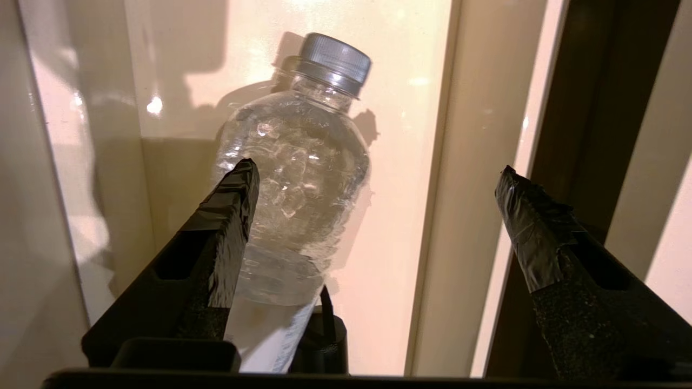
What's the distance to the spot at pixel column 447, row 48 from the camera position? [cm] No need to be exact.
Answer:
21 centimetres
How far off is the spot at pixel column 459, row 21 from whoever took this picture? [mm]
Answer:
202 millimetres
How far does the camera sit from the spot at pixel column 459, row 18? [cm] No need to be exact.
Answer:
20 centimetres
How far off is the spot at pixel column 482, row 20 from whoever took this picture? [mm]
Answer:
186 millimetres
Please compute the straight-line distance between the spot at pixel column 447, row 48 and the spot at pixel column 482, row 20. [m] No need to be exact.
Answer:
0.03 metres
